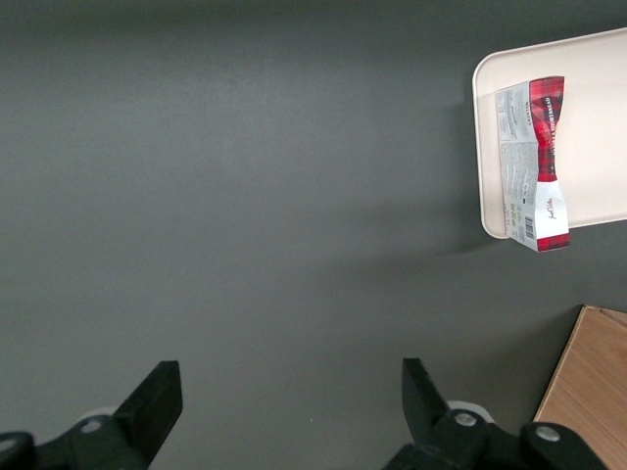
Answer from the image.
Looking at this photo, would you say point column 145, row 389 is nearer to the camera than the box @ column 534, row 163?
Yep
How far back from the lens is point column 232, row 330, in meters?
0.643 meters
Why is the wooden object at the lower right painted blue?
It isn't blue; it's brown.
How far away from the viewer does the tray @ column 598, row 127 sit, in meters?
0.542 meters
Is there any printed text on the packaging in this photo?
Yes, there is printed text on the package.
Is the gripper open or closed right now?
The gripper is open, with its two black fingers spread wide apart.
